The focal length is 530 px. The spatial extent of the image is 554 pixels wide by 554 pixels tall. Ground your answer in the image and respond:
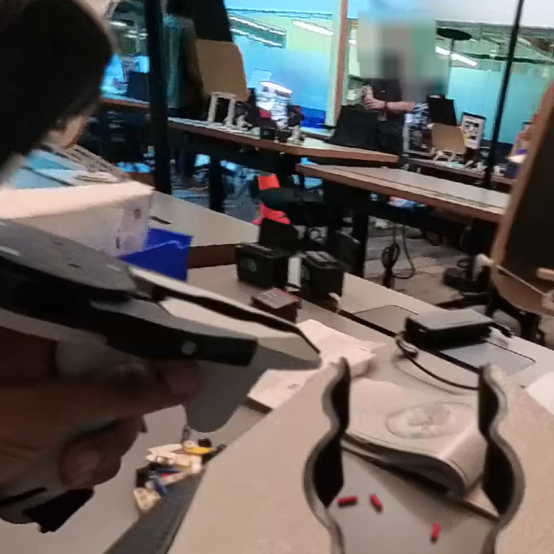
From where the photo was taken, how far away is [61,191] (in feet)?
1.979

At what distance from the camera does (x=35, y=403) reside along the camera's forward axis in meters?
0.222

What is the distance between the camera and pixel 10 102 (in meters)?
0.203

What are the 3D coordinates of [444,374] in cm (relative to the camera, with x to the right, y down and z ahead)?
(19.7, 11.3, 59.8)

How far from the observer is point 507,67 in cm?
347.0

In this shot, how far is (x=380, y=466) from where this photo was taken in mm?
413

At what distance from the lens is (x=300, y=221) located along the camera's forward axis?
132.61 inches

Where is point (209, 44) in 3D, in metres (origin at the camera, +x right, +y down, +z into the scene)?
(-0.238, -1.023, 3.039)

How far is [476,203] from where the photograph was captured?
2117mm

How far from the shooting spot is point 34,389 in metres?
0.225

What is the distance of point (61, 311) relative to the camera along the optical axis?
0.700 feet

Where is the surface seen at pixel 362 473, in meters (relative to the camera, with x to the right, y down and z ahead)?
(0.067, 0.157, 0.404)
